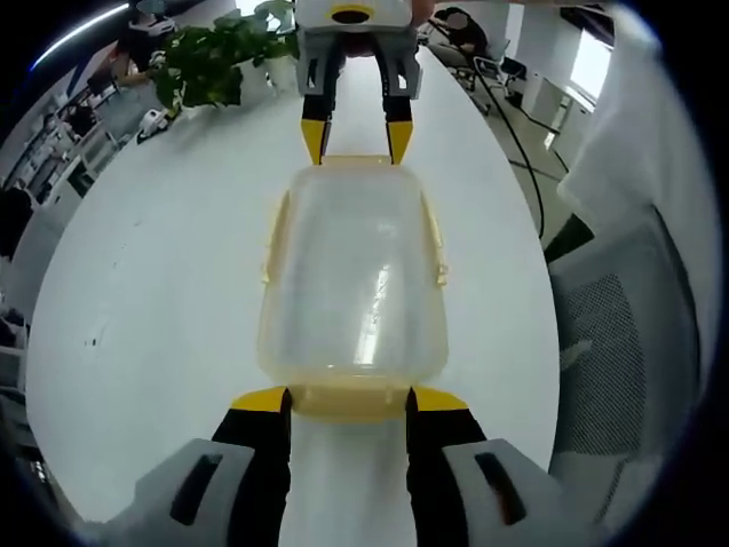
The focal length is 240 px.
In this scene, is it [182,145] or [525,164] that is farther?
[525,164]

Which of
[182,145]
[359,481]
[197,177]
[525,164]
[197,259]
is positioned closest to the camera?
[359,481]

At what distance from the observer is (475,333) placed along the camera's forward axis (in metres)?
0.200

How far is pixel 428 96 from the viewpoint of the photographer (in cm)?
44.2

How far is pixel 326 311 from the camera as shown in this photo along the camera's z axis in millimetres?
196

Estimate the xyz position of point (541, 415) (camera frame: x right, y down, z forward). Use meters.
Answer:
(0.174, 0.137, 0.157)

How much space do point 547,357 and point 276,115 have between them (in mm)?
590

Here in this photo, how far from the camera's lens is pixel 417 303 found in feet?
0.660

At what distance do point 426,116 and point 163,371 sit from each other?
0.565 meters

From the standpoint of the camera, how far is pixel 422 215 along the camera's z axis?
245 millimetres

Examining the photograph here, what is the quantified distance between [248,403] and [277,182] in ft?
0.913

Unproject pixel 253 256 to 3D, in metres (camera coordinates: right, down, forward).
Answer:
(-0.116, -0.018, 0.236)

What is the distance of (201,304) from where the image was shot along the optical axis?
0.688ft

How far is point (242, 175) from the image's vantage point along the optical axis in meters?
0.301

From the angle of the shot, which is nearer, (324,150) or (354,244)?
(324,150)

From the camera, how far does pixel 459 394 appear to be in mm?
175

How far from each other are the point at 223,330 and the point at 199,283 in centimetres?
6.7

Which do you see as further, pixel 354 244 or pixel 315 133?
pixel 354 244

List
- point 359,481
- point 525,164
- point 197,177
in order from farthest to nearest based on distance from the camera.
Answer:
point 525,164 > point 197,177 > point 359,481

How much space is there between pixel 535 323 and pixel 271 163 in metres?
0.393

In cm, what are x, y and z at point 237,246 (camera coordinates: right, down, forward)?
(-14.1, -3.0, 24.2)

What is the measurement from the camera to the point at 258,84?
388 mm

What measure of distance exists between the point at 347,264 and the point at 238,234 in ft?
0.455
